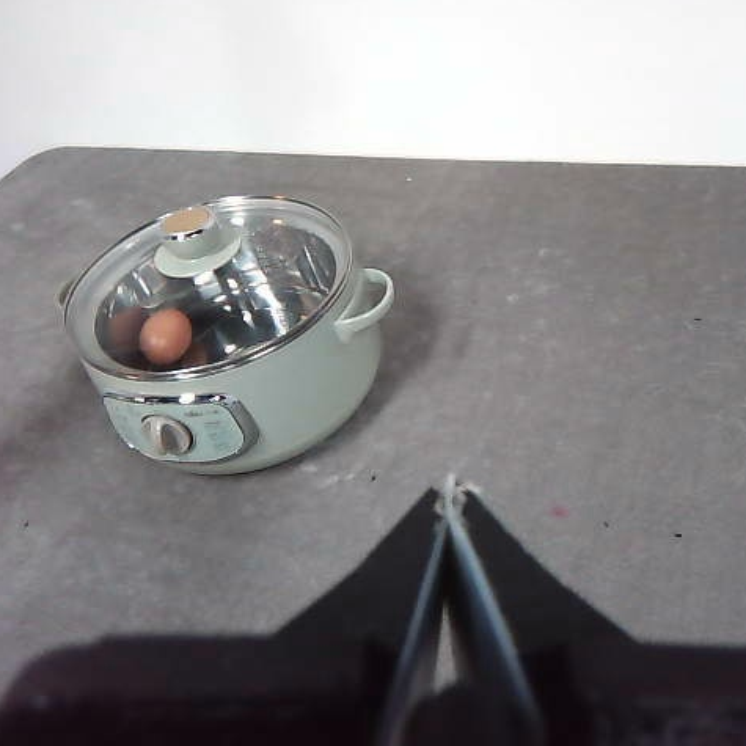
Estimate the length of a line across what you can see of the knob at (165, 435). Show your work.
True size ≈ 3.6 cm
Edge pixels: (145, 435), (190, 435)
Size in pixels = 190 - 145 = 45 px
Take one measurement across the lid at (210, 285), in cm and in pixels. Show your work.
True size ≈ 23.4 cm
Edge pixels: (72, 338), (345, 234)
Size in pixels = sqrt((345 - 72)^2 + (338 - 234)^2) = 292 px
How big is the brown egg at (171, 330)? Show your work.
True size ≈ 4.9 cm
Edge pixels: (146, 356), (186, 316)
Size in pixels = sqrt((186 - 146)^2 + (356 - 316)^2) = 57 px
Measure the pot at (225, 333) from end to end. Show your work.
True size ≈ 22.8 cm
Edge pixels: (102, 397), (366, 269)
Size in pixels = sqrt((366 - 102)^2 + (397 - 269)^2) = 293 px
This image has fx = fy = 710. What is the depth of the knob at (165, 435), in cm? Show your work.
Depth = focal length * true size / size in pixels = 710 * 3.6 / 45 = 56.8 cm
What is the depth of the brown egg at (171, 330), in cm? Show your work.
Depth = focal length * true size / size in pixels = 710 * 4.9 / 57 = 61.0 cm
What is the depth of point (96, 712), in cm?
5.2
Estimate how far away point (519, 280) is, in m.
0.749
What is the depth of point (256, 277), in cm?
66.3
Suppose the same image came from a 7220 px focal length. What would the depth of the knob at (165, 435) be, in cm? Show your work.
Depth = focal length * true size / size in pixels = 7220 * 3.6 / 45 = 577.6 cm
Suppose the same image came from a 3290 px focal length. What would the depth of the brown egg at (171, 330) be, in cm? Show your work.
Depth = focal length * true size / size in pixels = 3290 * 4.9 / 57 = 282.8 cm
